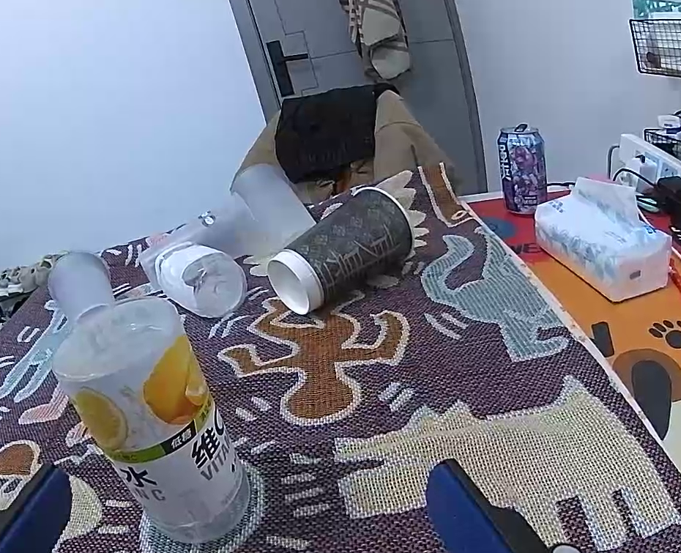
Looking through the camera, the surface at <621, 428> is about 23.0 cm away.
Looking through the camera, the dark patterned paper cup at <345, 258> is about 42.4 cm away.
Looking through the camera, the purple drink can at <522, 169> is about 56.0 cm away.
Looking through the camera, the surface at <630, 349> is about 31.6 cm away.
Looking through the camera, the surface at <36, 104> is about 160.7 cm away.
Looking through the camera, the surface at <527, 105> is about 140.1 cm away.
